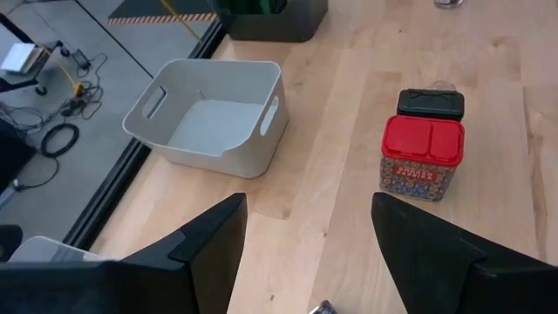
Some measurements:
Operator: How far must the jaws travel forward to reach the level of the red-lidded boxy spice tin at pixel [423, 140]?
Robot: 141 millimetres
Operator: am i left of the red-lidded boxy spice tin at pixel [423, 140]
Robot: yep
